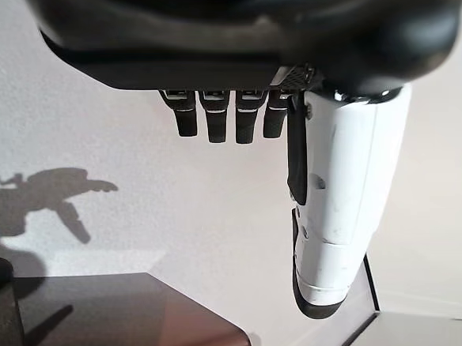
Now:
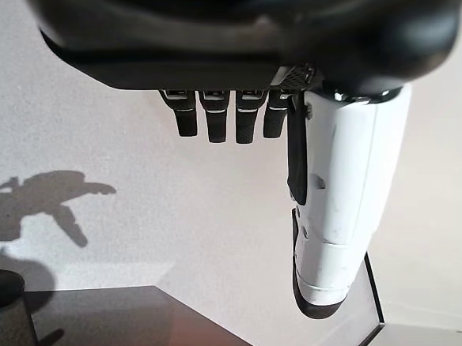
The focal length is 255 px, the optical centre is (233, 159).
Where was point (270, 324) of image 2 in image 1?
[264, 311]
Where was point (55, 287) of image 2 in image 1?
[45, 274]
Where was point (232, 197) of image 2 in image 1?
[227, 186]
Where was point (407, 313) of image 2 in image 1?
[402, 301]
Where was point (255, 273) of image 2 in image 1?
[249, 261]
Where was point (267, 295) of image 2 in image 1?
[262, 282]
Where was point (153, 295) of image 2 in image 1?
[145, 282]
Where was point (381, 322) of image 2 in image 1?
[377, 310]
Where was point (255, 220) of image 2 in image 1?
[250, 209]
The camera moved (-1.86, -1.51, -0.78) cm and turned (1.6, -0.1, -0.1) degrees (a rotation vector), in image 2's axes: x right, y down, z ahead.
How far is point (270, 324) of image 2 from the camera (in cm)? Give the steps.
Same point in image 1: (264, 311)
Lens distortion: small
Without the rotation = (264, 311) rotated by (-1.6, 0.1, 0.1) degrees = (265, 321)
Parallax in x = 265 - 270 = -5 px, too small to triangulate
Estimated depth ~ 89.1 cm
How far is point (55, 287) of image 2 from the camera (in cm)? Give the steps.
Same point in image 1: (45, 274)
Lens distortion: small
Without the rotation = (45, 274) rotated by (-1.6, 0.1, 0.1) degrees = (43, 282)
Parallax in x = 43 - 55 = -12 px
Pixels from centre = 43 - 233 = -190 px
Depth = (focal length * move right - pixels from centre * move ahead) / parallax = (255 * (-1.86) - (-190) * (-0.78)) / (-12) = (-474.3 - 148.2) / (-12) = -622.5 / (-12) = 51.9 cm
